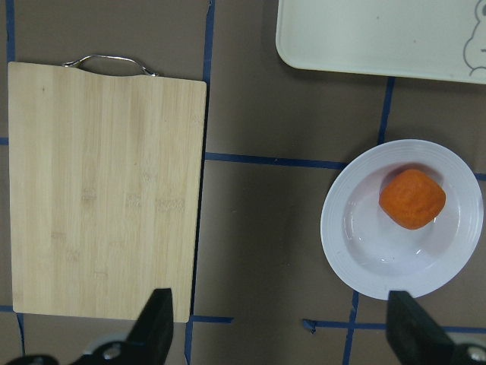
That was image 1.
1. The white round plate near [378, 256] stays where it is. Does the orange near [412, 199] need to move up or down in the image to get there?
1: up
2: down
2
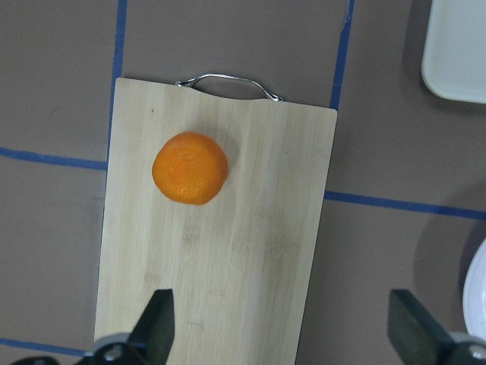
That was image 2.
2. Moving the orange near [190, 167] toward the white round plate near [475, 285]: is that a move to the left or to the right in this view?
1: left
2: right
2
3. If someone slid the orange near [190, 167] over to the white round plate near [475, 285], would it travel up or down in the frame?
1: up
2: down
2
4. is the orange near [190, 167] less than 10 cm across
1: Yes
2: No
1
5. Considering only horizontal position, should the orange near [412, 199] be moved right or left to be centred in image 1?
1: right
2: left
2
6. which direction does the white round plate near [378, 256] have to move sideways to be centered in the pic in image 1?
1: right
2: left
2
